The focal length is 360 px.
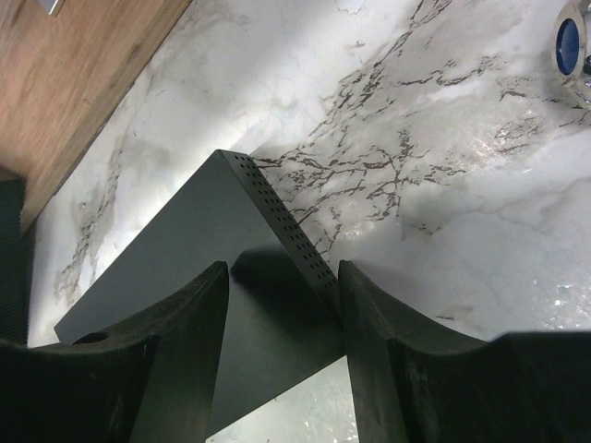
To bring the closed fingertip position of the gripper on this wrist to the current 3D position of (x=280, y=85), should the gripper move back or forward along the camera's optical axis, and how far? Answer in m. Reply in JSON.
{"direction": "forward", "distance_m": 0.019}

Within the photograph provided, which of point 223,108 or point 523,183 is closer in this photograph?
point 523,183

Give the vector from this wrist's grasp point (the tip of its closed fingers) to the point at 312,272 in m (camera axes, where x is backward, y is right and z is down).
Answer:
(0.003, 0.012, 0.000)

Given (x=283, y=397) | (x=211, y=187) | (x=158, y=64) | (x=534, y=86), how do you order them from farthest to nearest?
(x=158, y=64), (x=283, y=397), (x=211, y=187), (x=534, y=86)

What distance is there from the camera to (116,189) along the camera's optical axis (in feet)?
0.72

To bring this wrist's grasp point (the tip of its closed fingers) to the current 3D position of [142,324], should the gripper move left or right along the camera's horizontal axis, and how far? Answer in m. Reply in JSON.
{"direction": "left", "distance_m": 0.031}

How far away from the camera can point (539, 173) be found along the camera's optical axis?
12.7 centimetres

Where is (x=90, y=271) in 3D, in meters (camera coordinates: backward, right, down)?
(-0.234, -0.135, 0.031)

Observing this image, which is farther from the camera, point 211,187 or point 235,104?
point 235,104

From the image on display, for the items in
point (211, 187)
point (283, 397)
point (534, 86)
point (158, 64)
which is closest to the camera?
point (534, 86)

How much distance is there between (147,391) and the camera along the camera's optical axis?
6.7 centimetres

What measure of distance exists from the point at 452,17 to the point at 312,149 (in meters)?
0.07

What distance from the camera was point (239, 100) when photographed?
0.18 meters

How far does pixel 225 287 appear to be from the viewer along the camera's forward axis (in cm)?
13.7

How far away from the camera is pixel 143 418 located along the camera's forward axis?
0.218 feet

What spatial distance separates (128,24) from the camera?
0.19 metres

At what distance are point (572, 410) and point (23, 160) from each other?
0.973 ft

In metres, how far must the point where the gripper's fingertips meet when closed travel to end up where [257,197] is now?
0.03

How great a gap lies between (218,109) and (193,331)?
0.12 m

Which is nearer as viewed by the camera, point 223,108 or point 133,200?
point 223,108

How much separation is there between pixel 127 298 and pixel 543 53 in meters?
0.21

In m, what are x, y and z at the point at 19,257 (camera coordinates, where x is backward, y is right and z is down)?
(-0.245, -0.191, 0.023)

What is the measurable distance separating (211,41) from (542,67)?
0.15 metres

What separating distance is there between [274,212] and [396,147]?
0.188ft

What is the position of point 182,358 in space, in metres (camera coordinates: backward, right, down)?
(-0.087, -0.028, 0.033)

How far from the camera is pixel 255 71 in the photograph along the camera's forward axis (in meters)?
0.17

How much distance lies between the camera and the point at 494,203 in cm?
13.3
